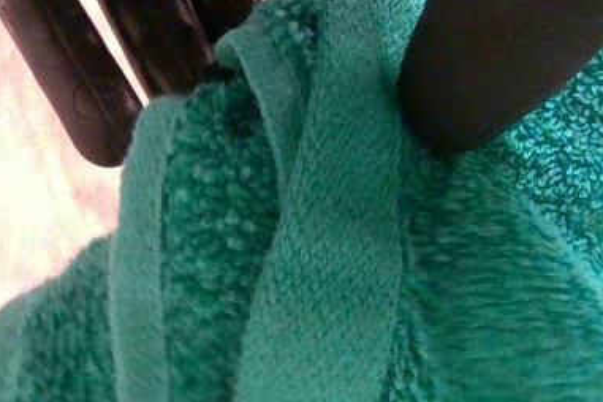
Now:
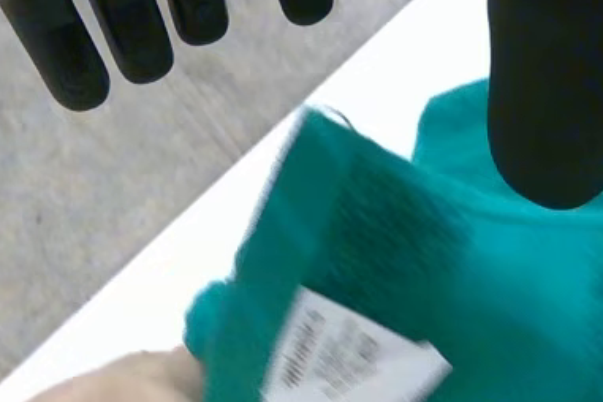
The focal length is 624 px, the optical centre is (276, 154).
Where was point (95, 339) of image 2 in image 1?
out of view
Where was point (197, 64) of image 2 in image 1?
[89, 188]
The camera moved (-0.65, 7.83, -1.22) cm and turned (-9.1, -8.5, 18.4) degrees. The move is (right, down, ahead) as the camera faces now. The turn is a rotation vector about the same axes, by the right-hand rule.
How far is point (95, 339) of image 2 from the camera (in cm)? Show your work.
Match in image 1: out of view, so can't triangulate
Depth by eye ≈ 56.7 cm
